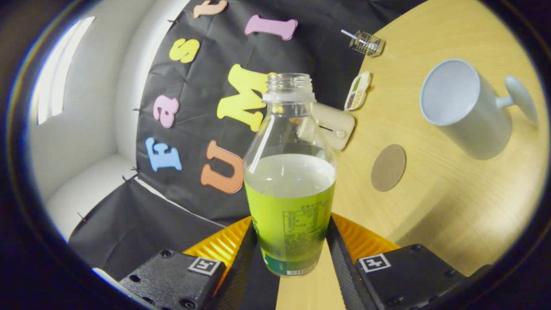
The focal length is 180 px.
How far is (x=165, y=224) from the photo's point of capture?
816 millimetres

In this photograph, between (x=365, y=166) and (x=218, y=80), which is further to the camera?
(x=218, y=80)

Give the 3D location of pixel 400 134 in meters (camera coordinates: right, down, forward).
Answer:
(0.239, -0.043, 0.274)

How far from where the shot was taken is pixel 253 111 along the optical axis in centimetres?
84.6

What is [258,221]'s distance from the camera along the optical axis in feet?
0.373

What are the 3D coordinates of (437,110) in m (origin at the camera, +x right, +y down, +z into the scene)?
(0.239, -0.073, 0.166)

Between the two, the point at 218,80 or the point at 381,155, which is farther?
the point at 218,80

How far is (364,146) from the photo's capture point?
42.4cm

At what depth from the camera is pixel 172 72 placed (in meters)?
0.806

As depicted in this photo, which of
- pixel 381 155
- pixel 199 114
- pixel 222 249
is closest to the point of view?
pixel 222 249

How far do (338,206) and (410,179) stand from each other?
0.266 meters

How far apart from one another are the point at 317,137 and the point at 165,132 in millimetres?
1142

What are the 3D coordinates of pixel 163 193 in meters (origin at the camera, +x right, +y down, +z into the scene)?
(-0.802, 0.322, 1.028)

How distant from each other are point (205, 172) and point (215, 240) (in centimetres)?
97.2

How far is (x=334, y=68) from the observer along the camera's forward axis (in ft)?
2.261

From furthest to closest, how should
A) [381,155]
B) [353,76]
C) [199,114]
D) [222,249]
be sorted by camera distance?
[199,114] > [353,76] > [381,155] > [222,249]

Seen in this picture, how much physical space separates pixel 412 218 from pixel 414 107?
9.13 inches

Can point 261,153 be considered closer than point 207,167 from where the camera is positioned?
Yes

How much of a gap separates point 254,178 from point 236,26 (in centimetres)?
100.5

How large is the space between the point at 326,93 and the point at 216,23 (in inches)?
31.16

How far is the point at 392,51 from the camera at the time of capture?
36.2 centimetres

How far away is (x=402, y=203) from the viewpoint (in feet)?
0.670

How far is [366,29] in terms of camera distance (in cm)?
55.8
